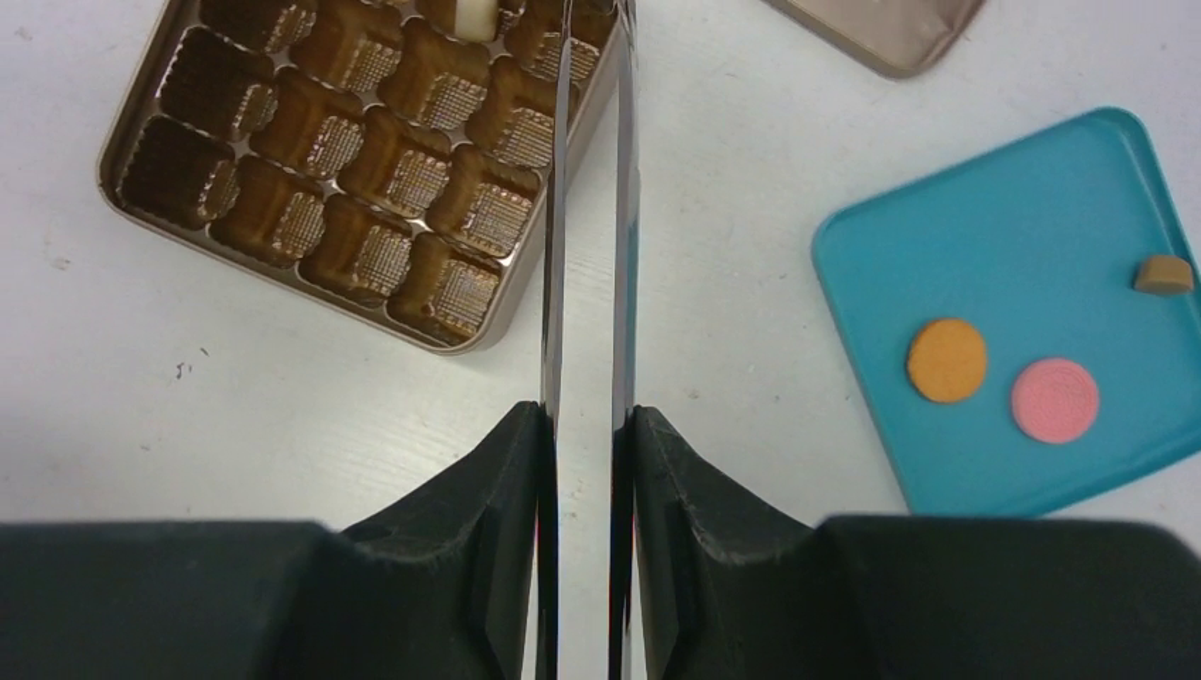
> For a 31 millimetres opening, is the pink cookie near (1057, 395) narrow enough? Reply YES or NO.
NO.
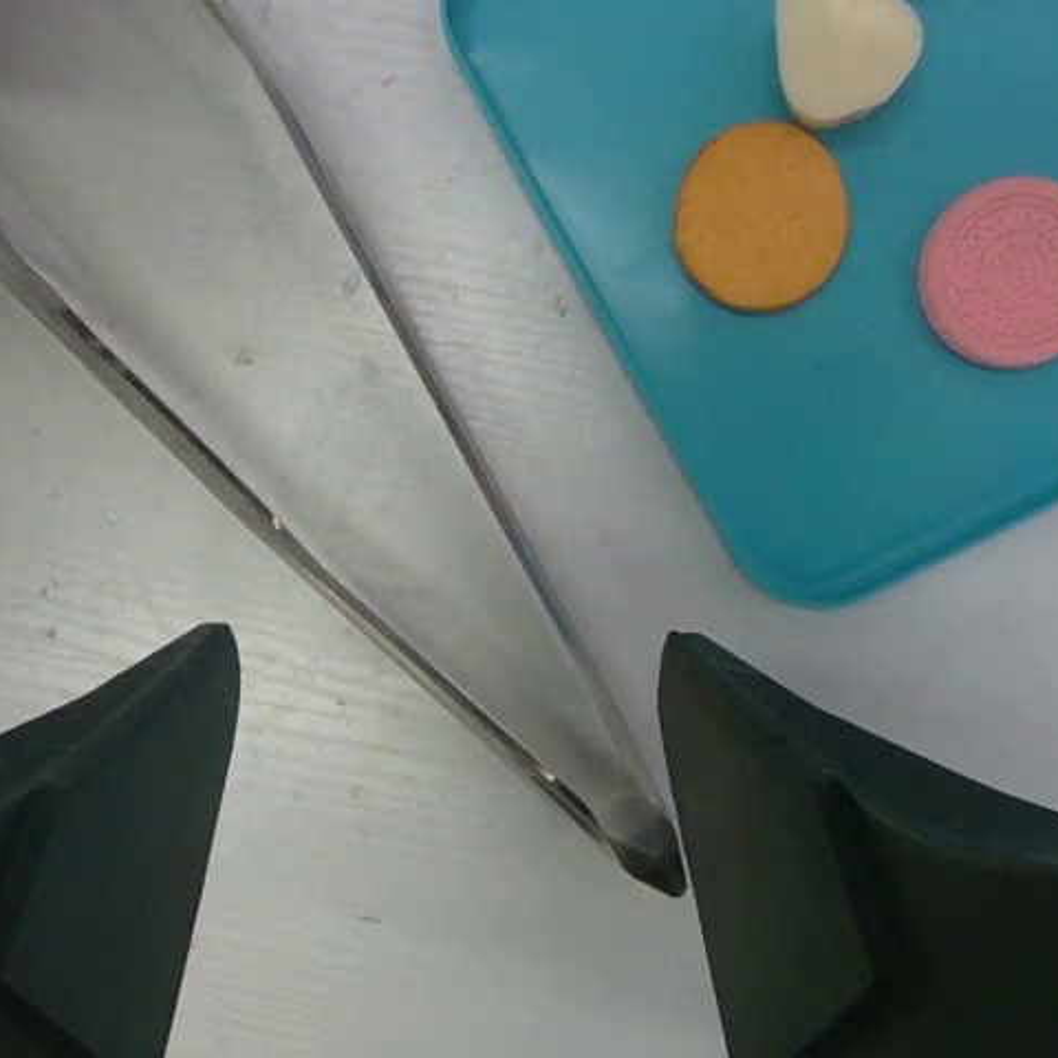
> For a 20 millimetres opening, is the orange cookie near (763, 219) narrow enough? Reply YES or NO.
NO.
